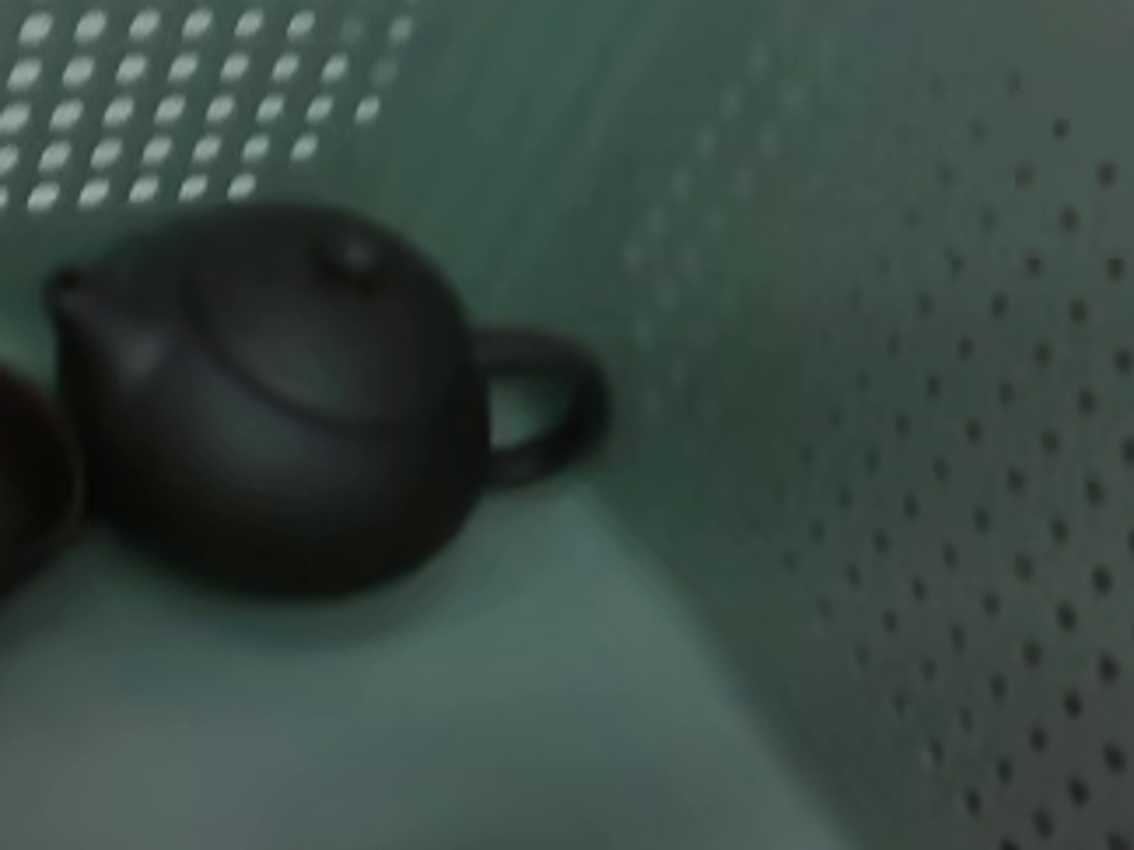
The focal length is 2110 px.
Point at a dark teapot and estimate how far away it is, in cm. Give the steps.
Position in the image: (278, 376)
Endpoints: (279, 205), (390, 578)
Size in pixels = sqrt((390 - 279)^2 + (578 - 205)^2) = 389 px
Actual size: about 7.0 cm
Depth = focal length * actual size / size in pixels = 2110 * 7.0 / 389 = 38.0 cm
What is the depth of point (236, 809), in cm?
34.5
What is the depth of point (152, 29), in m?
0.366
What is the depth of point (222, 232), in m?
0.382
